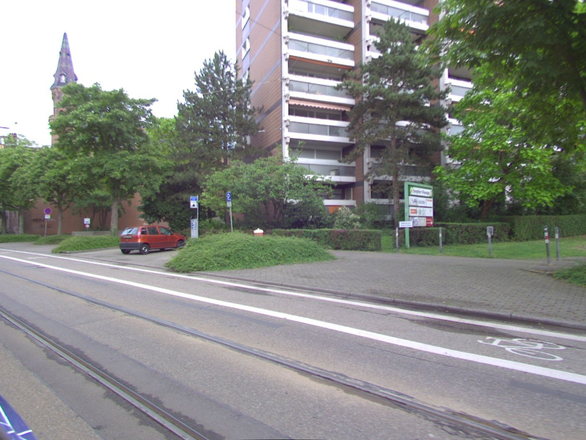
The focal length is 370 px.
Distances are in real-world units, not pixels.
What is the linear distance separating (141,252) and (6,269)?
5815 mm

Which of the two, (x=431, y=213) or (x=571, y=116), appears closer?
(x=571, y=116)

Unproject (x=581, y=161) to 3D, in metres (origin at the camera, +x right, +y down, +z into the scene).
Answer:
(13.94, -2.76, 17.99)

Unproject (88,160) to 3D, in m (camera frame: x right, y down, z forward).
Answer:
(-12.43, -3.52, 21.86)

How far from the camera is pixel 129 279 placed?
10052 mm

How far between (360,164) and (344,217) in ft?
21.8

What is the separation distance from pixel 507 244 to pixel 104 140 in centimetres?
2459

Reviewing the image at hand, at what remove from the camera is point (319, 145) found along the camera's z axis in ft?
88.7

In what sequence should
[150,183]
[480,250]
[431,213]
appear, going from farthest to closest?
1. [150,183]
2. [431,213]
3. [480,250]

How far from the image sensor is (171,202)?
27863 millimetres

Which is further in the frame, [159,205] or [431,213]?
[159,205]

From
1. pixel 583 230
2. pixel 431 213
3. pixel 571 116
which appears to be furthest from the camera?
pixel 583 230

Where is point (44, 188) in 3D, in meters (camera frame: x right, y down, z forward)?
(-20.17, -2.51, 29.21)

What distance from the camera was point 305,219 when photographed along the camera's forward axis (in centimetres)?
2164

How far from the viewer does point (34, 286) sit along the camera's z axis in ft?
29.4

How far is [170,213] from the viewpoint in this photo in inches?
1059

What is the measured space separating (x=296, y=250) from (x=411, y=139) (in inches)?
527

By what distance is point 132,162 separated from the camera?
71.6 feet

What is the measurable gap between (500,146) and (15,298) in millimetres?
17858

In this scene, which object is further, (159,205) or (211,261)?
(159,205)

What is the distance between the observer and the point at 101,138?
23.8m

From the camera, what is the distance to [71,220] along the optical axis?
168ft

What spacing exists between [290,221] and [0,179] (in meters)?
33.5
